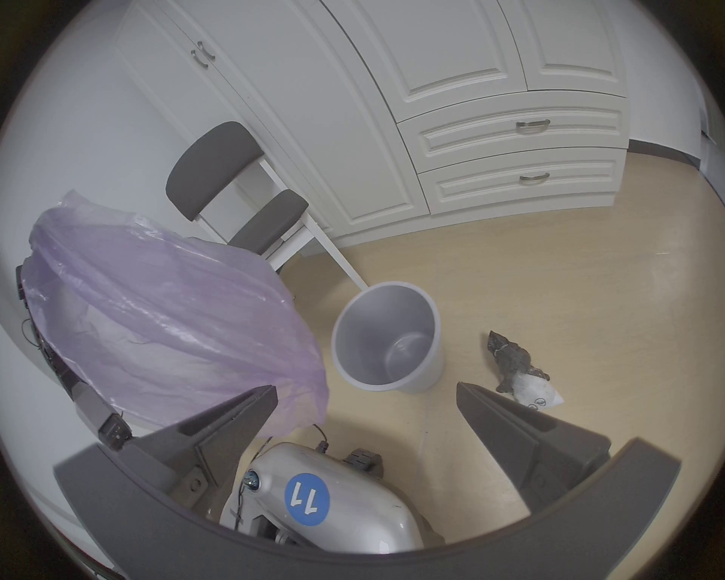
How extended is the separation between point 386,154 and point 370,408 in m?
0.793

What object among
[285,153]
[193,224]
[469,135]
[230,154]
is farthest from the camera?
[193,224]

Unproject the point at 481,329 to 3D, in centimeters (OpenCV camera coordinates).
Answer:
(33.1, 10.7, 48.9)

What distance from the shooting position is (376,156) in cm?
57.8

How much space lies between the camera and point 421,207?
712 mm

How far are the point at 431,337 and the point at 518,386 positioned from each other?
251 mm

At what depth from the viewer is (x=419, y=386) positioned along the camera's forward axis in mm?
405

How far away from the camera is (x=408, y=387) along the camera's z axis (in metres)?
0.362

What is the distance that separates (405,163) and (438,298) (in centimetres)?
46.3

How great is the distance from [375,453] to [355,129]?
94.5 centimetres

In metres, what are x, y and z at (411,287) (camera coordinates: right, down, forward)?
(0.100, -0.006, 0.393)

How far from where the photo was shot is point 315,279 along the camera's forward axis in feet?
3.290

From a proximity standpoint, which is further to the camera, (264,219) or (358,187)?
(358,187)

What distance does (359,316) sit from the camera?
0.472m

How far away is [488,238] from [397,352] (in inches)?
20.50

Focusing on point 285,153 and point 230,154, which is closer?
point 230,154

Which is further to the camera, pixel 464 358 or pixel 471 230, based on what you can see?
pixel 471 230

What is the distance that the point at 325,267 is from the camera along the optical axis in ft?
3.342

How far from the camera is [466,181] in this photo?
1.865ft

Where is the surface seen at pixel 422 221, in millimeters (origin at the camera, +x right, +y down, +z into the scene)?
(253, -292, 779)

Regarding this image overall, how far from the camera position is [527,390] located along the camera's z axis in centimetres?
30.7

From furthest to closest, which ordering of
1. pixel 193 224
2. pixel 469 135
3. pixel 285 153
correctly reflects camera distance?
pixel 193 224 → pixel 285 153 → pixel 469 135

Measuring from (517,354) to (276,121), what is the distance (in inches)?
37.45
